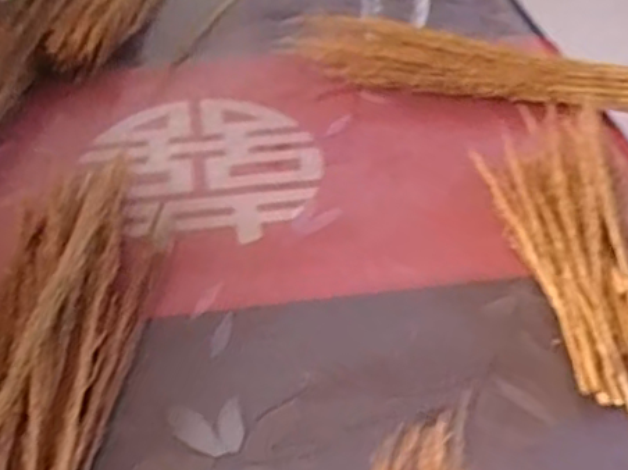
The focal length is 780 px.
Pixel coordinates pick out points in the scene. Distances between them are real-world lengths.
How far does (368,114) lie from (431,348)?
0.260 meters

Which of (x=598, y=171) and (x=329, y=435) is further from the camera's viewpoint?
(x=598, y=171)

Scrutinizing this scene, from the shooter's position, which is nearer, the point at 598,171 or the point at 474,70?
the point at 598,171

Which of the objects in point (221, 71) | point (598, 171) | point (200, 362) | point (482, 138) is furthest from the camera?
point (221, 71)

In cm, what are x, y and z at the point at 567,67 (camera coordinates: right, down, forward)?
(21.9, -14.5, 67.8)

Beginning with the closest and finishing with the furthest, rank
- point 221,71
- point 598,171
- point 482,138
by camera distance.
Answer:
1. point 598,171
2. point 482,138
3. point 221,71

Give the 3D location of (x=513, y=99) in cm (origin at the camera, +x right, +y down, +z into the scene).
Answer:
(17.5, -11.9, 68.9)

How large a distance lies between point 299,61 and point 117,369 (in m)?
0.369

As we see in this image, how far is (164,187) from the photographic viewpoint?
0.597m

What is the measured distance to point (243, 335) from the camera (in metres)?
0.502

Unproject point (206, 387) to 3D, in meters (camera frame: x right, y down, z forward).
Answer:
(-0.065, 0.092, 0.474)

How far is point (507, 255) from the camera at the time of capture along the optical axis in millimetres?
563

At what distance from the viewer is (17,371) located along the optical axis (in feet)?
1.414

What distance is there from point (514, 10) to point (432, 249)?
0.387 m

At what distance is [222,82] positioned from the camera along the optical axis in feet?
2.662

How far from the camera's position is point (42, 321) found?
45.4 centimetres

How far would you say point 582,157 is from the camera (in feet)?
1.875

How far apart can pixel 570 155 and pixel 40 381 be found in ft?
1.302

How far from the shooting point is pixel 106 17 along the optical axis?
74.5 centimetres

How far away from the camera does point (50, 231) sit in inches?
20.42

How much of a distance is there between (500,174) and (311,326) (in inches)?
8.12
